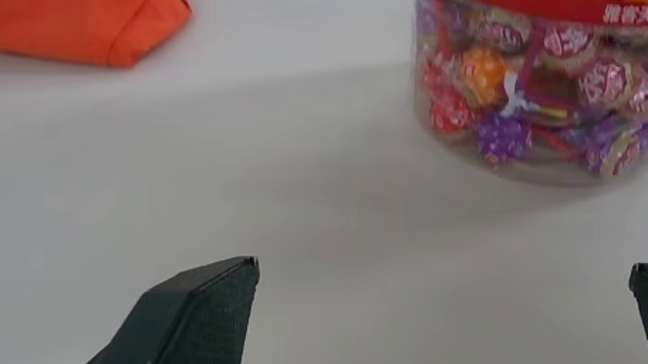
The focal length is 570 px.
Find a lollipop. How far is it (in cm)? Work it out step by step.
Pixel: (506, 135)
Edge pixels: (478, 138), (530, 138)
Apparent size = 530 - 478 = 52 px
Physical size ≈ 2.2 cm
Distance from the camera = focal length * physical size / apparent size = 570 * 2.2 / 52 = 24.1 cm
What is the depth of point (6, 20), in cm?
30.2
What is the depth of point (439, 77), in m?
0.24
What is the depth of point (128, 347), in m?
0.07
